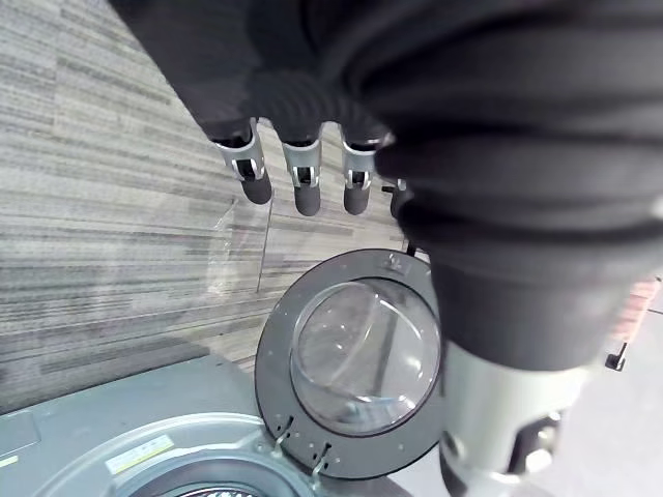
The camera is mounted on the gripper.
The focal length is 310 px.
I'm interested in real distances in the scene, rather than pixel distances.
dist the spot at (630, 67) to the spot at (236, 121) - 0.099 m
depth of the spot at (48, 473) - 0.423 m
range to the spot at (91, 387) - 0.608 m
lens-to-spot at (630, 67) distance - 0.039 m
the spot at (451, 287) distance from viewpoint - 0.064 m
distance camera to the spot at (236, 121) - 0.104 m
